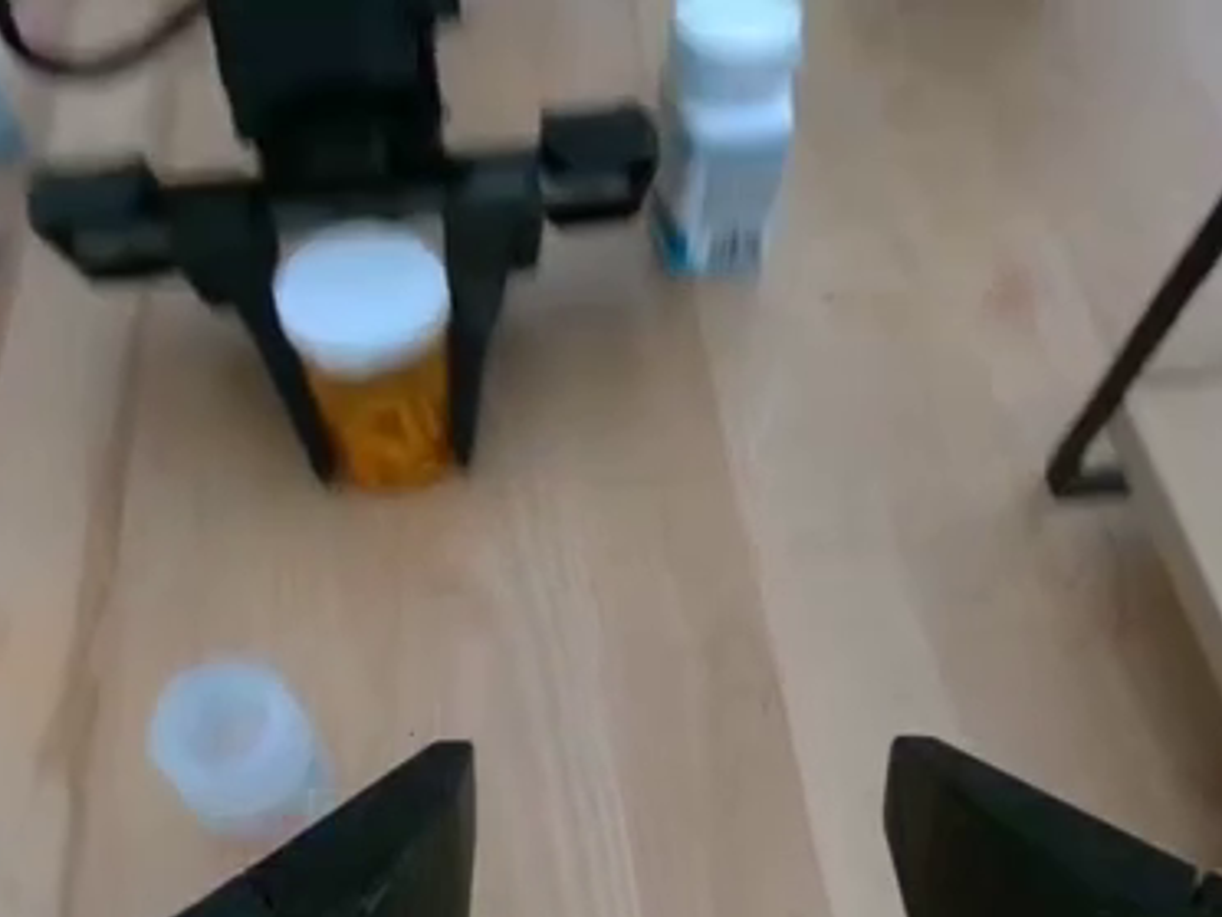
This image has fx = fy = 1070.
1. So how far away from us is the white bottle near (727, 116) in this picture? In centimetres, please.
32.9
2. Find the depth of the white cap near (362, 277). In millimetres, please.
288
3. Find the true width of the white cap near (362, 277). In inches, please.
1.8
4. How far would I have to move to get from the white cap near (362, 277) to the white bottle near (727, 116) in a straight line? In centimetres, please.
12.9
